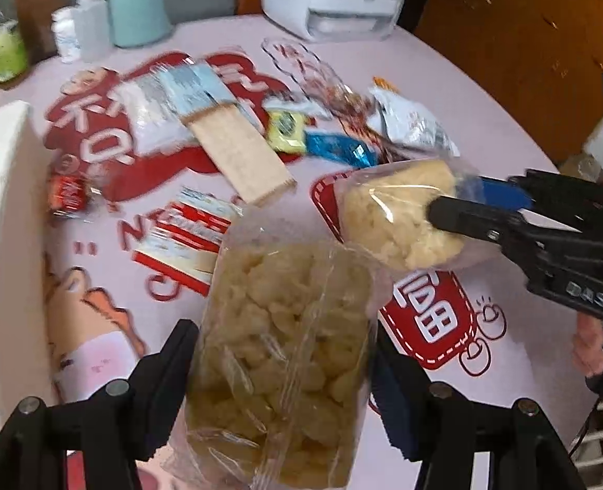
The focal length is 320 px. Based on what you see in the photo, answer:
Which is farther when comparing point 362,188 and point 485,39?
point 485,39

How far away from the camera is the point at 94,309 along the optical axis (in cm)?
20.6

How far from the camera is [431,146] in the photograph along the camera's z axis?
348 mm

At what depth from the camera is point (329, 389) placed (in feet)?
0.294

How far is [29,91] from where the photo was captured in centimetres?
33.0

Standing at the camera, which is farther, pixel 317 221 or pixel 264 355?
pixel 317 221

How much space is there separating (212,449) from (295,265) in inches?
2.61

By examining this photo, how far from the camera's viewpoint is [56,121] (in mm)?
301

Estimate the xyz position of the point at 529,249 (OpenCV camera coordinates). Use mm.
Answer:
(106, 2, 121)

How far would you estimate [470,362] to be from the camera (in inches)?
9.58

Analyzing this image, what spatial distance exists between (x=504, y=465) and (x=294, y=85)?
1.474 ft

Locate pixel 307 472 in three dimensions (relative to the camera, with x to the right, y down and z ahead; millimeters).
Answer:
(3, 70, 81)

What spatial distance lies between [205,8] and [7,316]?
67.0 cm

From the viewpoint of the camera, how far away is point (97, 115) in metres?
0.315

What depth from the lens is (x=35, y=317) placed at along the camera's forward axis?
16.9cm

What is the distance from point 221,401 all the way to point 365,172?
14.7 centimetres

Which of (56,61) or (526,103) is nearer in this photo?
(56,61)
